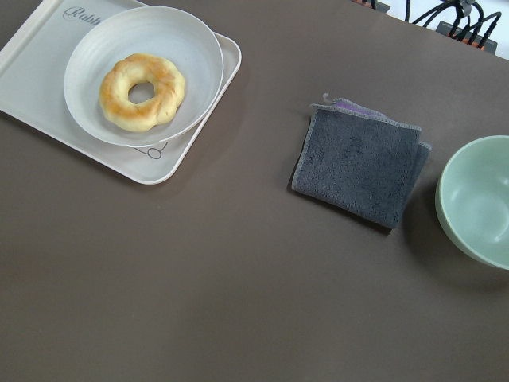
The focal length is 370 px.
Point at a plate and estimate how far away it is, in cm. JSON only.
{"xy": [167, 32], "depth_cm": 48.8}
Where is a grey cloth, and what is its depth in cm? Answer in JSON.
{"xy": [361, 162], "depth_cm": 41.6}
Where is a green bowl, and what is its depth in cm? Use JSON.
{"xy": [472, 189], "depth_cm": 39.2}
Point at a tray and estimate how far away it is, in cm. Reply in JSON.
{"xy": [36, 55], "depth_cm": 50.2}
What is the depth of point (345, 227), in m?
0.404
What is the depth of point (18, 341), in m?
0.389
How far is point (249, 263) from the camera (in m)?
0.398
